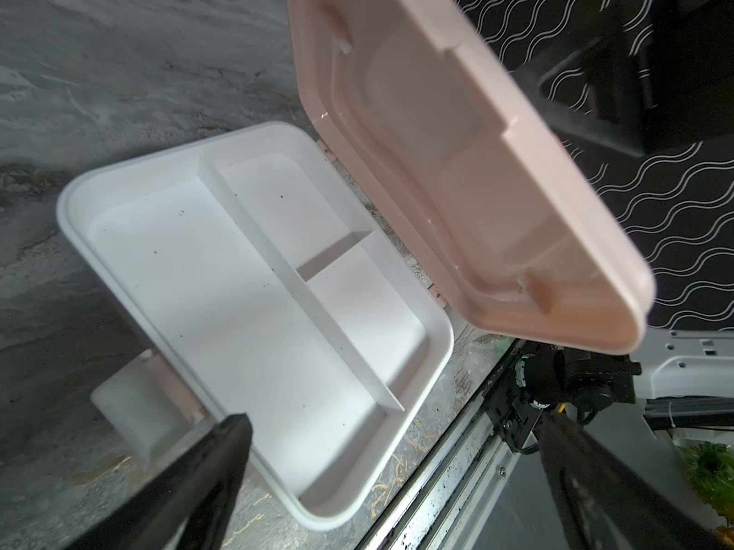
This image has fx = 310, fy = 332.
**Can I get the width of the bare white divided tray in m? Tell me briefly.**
Something like 0.155 metres.

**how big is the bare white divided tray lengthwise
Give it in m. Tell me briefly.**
Approximately 0.224 metres.

